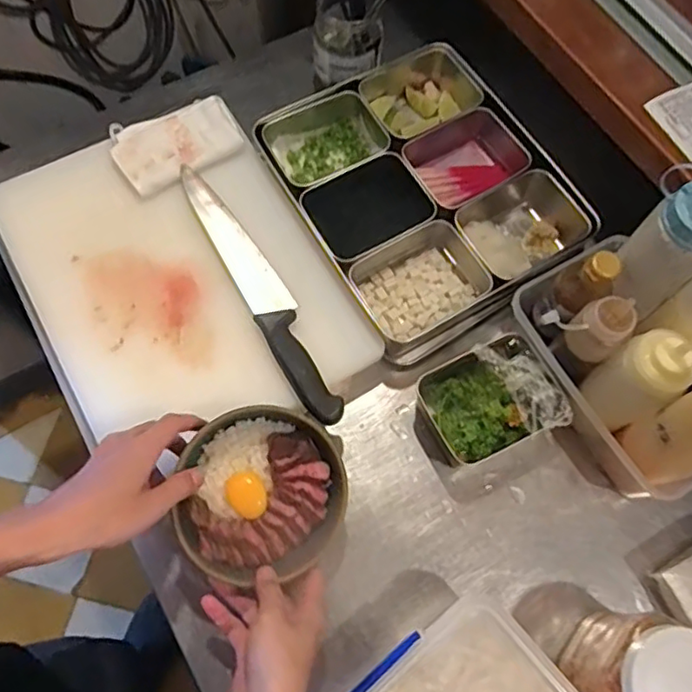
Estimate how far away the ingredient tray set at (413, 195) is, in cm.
73.0
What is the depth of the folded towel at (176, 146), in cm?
71.2
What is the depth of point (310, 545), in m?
0.531
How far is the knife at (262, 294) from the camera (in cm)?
65.1
